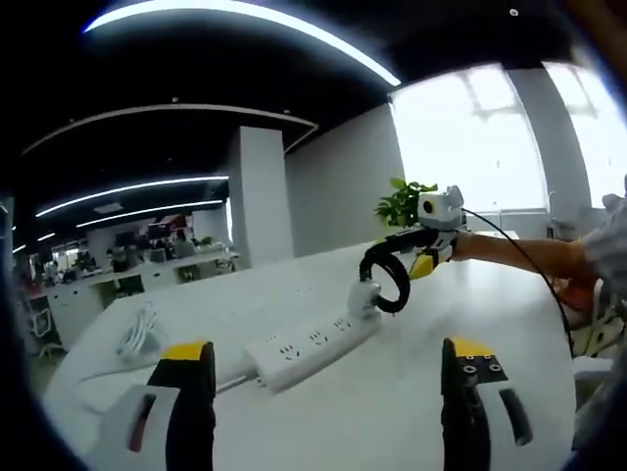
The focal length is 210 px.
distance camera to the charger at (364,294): 288 millimetres
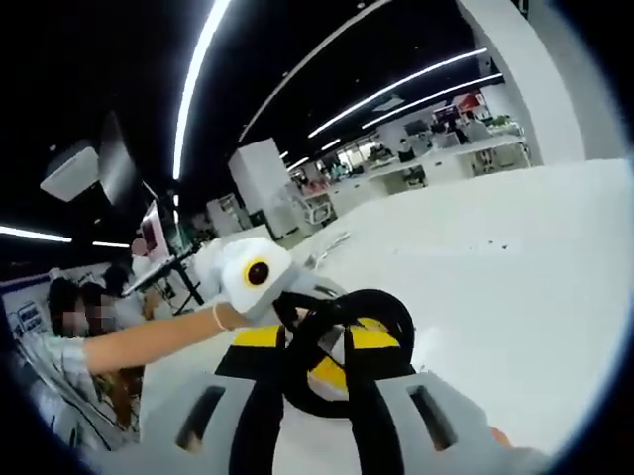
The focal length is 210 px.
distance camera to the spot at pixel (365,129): 4665 millimetres
